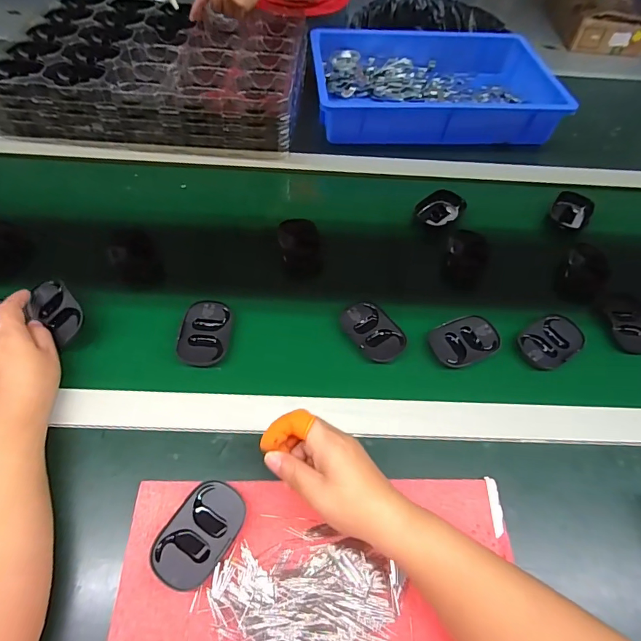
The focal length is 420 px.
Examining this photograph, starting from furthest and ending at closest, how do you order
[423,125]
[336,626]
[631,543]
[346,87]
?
[346,87] > [423,125] > [631,543] > [336,626]

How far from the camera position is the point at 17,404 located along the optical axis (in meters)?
0.389

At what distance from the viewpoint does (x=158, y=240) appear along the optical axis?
56.7 cm

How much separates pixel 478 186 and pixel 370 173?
196 mm

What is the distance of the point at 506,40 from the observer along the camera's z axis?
2.809 ft

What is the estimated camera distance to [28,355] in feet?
1.374

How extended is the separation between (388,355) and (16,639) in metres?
0.404

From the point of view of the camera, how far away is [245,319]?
533 millimetres

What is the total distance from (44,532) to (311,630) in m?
0.239

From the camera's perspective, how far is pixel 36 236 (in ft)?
1.884

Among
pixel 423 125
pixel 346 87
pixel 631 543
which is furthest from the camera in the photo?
pixel 346 87

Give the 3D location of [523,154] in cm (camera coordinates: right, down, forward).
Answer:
(37.7, -30.8, 77.5)

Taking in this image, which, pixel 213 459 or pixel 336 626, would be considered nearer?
pixel 336 626

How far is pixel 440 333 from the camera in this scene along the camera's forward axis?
0.518 meters

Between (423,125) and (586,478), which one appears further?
(423,125)

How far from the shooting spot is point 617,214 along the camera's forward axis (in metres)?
0.688

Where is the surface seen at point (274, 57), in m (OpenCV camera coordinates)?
(-0.082, -0.475, 0.755)

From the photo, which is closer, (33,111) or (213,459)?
(213,459)

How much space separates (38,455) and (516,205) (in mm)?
741

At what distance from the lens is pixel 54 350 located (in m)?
0.451

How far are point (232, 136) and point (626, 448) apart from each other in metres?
0.689

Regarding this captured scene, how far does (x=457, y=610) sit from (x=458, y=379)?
0.858ft

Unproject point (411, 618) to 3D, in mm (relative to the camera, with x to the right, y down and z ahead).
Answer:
(77, 252, 353)
